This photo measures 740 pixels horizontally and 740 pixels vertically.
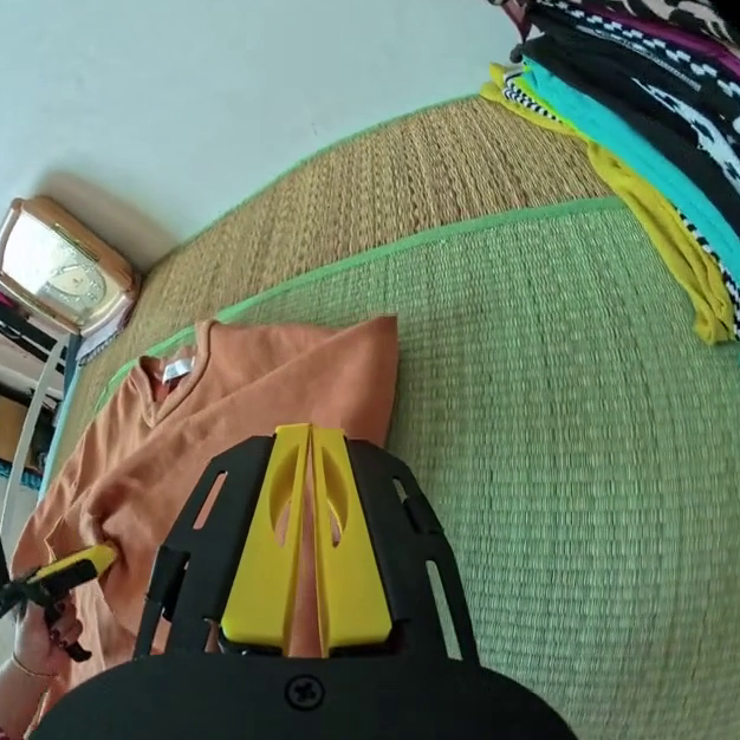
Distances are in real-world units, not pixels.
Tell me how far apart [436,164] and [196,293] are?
0.376 meters

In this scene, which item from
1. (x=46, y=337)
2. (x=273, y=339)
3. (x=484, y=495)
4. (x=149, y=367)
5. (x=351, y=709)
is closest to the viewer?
(x=351, y=709)

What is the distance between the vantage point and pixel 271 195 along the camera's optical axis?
48.9 centimetres

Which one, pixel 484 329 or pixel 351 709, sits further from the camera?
pixel 484 329

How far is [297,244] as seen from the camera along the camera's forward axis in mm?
389

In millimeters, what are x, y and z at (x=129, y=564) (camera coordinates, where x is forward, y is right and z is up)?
(248, -259, -205)

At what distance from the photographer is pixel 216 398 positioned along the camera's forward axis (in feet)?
1.018

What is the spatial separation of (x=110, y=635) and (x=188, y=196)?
71.2 centimetres

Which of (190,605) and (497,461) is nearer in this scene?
(190,605)

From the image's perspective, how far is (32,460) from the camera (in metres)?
1.114

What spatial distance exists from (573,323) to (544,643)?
0.198m

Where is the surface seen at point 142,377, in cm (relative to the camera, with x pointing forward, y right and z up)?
(39.9, -32.2, 0.2)

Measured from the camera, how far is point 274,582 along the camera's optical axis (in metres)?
0.058

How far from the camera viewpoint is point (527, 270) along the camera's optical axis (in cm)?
24.3

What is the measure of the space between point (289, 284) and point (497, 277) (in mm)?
212

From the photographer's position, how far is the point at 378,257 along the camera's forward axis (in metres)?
0.314

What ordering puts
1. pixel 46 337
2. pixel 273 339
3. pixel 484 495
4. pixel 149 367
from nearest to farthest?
1. pixel 484 495
2. pixel 273 339
3. pixel 149 367
4. pixel 46 337

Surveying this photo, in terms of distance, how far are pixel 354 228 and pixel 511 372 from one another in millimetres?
237

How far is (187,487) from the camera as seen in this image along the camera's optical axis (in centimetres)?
26.7

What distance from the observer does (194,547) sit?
61 mm

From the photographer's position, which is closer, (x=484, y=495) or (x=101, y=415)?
(x=484, y=495)

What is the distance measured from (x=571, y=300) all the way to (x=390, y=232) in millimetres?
184

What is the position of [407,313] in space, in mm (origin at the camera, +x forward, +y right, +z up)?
(270, 31, 45)
